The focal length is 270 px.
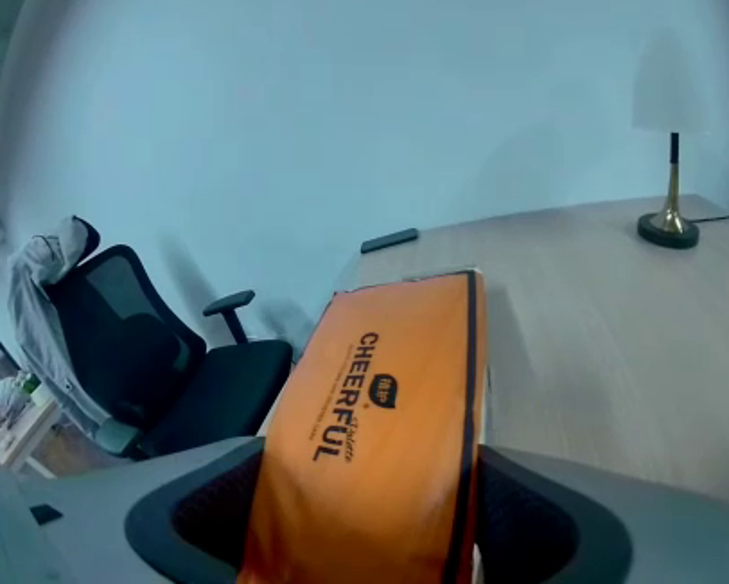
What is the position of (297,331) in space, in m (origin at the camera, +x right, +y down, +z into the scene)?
(-0.288, 0.167, 1.131)

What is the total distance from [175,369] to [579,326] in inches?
50.67

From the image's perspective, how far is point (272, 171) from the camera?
2.525 ft

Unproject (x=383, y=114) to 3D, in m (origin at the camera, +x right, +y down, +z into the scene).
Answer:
(0.043, -0.443, 0.613)

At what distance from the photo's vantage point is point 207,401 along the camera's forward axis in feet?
2.71

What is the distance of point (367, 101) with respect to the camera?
0.60m

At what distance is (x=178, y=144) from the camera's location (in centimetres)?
78.8

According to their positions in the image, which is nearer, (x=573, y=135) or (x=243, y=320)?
(x=573, y=135)

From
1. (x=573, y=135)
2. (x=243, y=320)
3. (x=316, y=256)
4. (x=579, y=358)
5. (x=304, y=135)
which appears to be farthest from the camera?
(x=243, y=320)

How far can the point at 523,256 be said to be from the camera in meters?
0.47

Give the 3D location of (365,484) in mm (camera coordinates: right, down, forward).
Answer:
(0, 67, 82)

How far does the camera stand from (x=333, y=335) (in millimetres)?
124

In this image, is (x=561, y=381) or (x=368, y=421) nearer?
(x=368, y=421)

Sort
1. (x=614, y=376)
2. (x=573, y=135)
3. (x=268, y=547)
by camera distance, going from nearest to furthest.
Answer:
(x=268, y=547), (x=614, y=376), (x=573, y=135)

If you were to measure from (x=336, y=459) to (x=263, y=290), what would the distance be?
104.2 cm

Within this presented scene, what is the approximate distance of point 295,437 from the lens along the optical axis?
9.7 cm

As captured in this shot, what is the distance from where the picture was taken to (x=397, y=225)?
765 mm

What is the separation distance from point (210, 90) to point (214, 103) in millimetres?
42

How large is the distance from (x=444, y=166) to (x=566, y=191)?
0.33 metres

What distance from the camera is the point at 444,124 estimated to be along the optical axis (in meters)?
0.59

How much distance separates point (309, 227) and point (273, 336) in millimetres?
592

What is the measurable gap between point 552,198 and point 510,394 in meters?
0.59

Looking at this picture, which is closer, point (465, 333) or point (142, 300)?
point (465, 333)
